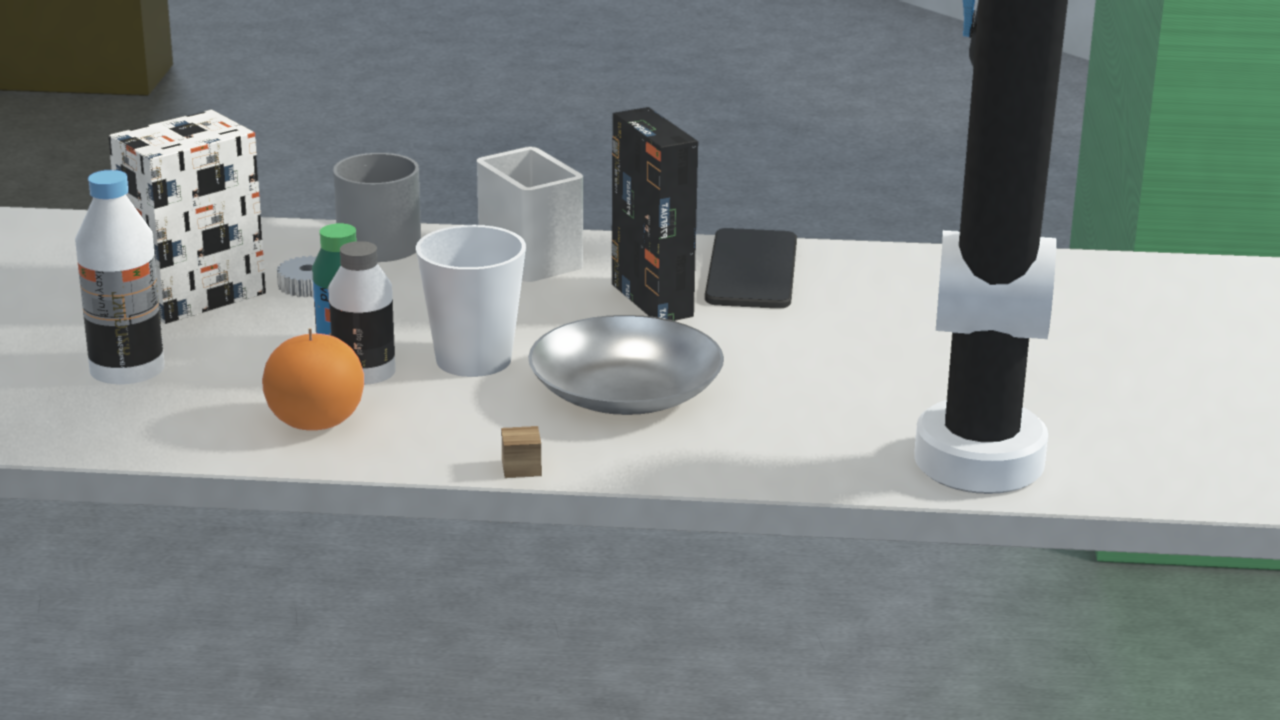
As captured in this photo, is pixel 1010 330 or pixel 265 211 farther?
pixel 265 211

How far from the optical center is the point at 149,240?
1.81 m

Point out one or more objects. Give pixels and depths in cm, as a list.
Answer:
- bin [534,208]: 199.8 cm

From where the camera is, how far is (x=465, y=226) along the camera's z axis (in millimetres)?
1877

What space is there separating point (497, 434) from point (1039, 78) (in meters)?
0.53

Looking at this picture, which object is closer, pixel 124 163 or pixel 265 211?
pixel 124 163

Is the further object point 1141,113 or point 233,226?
point 1141,113

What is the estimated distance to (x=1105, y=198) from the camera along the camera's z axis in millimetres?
2988

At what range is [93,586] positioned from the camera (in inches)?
112.09

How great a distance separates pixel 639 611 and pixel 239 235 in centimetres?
101.4

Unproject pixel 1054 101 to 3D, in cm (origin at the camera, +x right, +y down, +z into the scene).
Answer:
(28.5, -17.7, 153.3)

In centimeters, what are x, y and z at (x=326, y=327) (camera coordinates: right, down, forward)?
(-26.3, -2.7, 187.6)

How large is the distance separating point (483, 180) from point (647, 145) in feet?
0.69

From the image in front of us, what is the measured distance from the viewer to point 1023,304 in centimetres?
162.8

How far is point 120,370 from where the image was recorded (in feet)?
6.01

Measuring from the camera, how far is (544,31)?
4.87 meters

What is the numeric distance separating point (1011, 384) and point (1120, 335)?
0.30m

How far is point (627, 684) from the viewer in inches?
104.97
